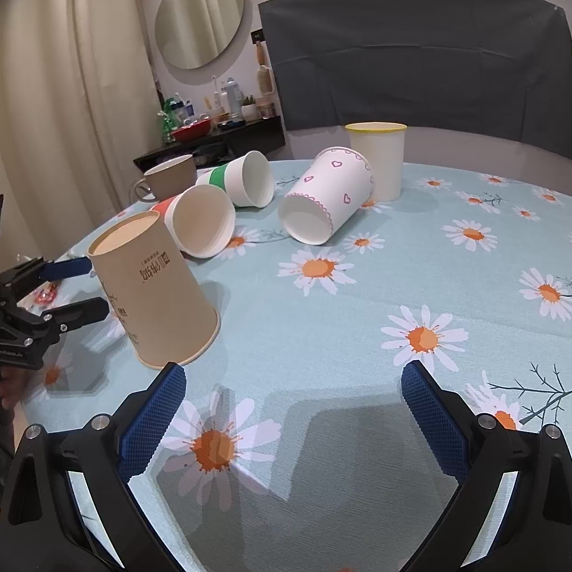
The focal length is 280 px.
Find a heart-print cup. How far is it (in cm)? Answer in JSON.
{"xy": [336, 183], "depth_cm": 22.6}
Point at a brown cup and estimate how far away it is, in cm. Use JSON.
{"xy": [175, 175], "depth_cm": 42.1}
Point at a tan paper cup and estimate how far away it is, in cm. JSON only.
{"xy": [170, 322], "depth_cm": 15.2}
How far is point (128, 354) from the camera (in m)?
0.179
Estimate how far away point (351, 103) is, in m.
0.806
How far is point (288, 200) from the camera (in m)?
0.228
